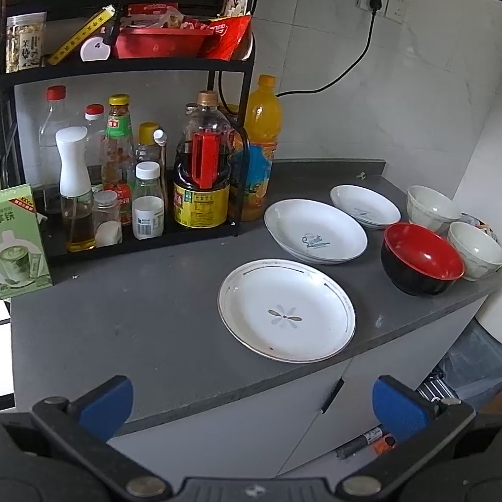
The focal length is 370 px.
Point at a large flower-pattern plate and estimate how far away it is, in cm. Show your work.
Position in the image: (286, 310)
Opposite edges: (221, 287), (353, 336)
Size in the image = √((353 - 221)² + (336 - 287)²) = 141 px
Physical size ≈ 20.5 cm
Distance from the camera = focal length × physical size / size in the image = 370 × 20.5 / 141 = 53.8 cm
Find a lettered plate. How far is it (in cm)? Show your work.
Position in the image: (315, 231)
Opposite edges: (264, 219), (367, 245)
Size in the image = √((367 - 264)² + (245 - 219)²) = 106 px
Physical size ≈ 20.7 cm
Distance from the camera = focal length × physical size / size in the image = 370 × 20.7 / 106 = 72.3 cm
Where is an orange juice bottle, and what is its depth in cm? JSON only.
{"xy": [262, 145], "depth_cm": 62.1}
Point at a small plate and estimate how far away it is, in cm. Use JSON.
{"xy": [364, 205], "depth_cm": 86.7}
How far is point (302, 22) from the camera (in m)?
0.64
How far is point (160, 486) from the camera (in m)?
0.06
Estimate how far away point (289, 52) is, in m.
0.68
